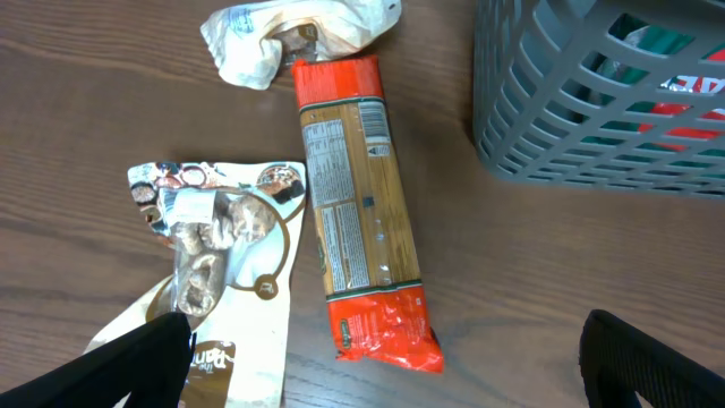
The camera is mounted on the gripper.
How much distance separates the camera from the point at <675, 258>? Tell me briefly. Somewhere near 0.345 m.
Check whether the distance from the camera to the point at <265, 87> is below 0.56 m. yes
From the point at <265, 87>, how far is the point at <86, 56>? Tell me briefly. That's roughly 0.217 m.
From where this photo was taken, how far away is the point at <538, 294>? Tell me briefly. The depth is 0.339 m.
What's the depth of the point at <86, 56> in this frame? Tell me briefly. The depth is 0.416 m.
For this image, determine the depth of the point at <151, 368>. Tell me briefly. Roughly 0.083 m from the viewpoint.
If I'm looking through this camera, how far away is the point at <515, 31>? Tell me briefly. Roughly 0.196 m from the viewpoint.
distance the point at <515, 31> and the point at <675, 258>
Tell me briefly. About 0.298 m apart.
